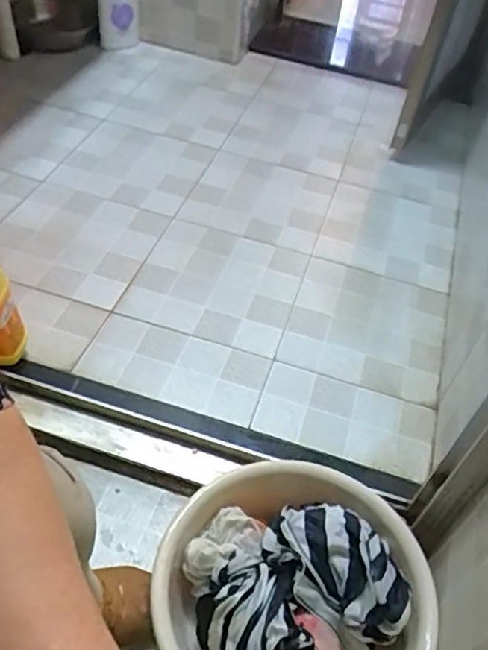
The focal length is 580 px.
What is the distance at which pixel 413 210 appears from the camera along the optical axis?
4.300 feet

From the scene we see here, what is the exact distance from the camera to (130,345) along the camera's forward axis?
0.985m

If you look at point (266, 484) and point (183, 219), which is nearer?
point (266, 484)

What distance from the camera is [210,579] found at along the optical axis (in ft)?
2.206

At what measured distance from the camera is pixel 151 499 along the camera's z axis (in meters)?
0.828

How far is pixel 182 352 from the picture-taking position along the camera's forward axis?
0.984 meters

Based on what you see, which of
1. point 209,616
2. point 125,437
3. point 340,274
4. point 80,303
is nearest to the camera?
point 209,616

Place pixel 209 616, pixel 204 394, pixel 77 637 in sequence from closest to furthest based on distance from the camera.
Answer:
1. pixel 77 637
2. pixel 209 616
3. pixel 204 394

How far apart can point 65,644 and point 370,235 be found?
43.08 inches

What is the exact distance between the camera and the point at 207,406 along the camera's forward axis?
92.0cm

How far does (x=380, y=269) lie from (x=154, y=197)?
1.655ft

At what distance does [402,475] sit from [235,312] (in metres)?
0.402

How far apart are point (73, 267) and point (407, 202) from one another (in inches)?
29.09

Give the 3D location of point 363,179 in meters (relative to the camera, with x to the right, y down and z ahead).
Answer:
(0.277, -0.338, 1.380)

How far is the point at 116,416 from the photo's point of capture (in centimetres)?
85.5

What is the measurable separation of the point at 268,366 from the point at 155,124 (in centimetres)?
81.2

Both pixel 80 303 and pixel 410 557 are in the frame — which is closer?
pixel 410 557

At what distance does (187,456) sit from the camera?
2.775 feet

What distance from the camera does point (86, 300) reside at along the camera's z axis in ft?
3.419

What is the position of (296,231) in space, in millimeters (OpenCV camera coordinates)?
(113, -198, 1261)

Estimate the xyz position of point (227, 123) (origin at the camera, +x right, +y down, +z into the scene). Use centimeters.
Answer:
(-4.2, -50.3, 149.4)

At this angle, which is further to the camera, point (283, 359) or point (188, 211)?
point (188, 211)

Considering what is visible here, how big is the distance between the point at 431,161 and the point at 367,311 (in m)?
0.531
